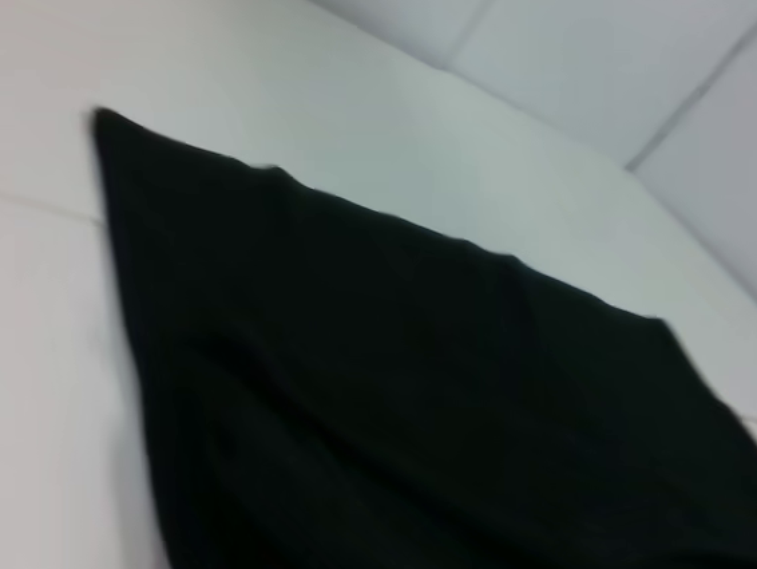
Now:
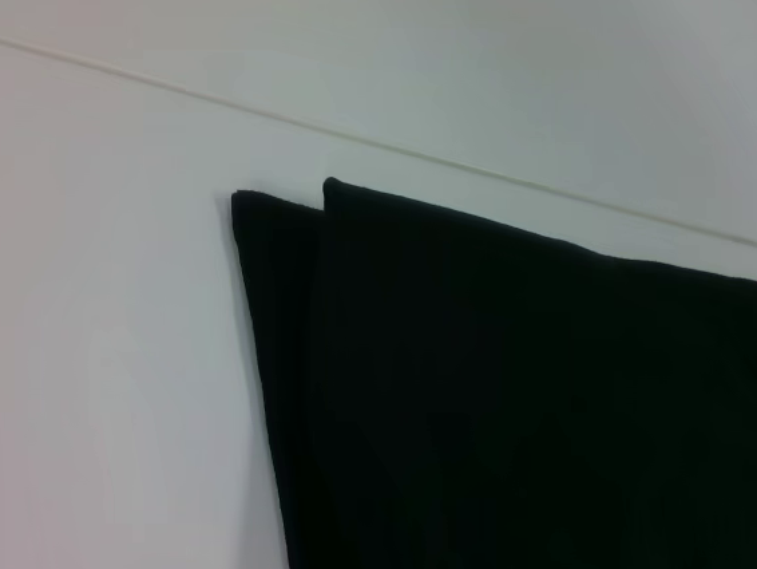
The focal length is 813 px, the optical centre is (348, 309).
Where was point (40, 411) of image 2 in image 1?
out of view
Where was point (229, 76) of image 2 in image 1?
[46, 172]
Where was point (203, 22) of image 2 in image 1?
[23, 123]
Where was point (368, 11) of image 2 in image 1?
[186, 129]
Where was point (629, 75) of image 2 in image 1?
[421, 203]
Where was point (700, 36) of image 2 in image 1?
[483, 178]
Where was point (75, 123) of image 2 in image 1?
out of view
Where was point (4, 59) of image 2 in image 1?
out of view
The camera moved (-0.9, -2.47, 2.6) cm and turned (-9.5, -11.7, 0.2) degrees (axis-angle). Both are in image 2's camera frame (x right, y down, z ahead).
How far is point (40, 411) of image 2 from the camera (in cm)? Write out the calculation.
Same point in image 1: out of view, so can't triangulate
Estimated depth ≈ 22.4 cm
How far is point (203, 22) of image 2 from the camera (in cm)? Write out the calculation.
Same point in image 1: (23, 123)
Lens distortion: small
Without the rotation = (23, 123) rotated by (9.5, 11.7, -0.2) degrees = (191, -9)
Parallax in y = -9 − 22 = -31 px
Pixels from centre = -9 − 309 = -318 px
Depth = (focal length × move down − pixels from centre × move ahead) ÷ parallax = (813 × (-2.47) − (-318) × 2.6) ÷ (-31) = (-2008.11 − (-826.8)) ÷ (-31) = -1181.31 ÷ (-31) = 38.1 cm
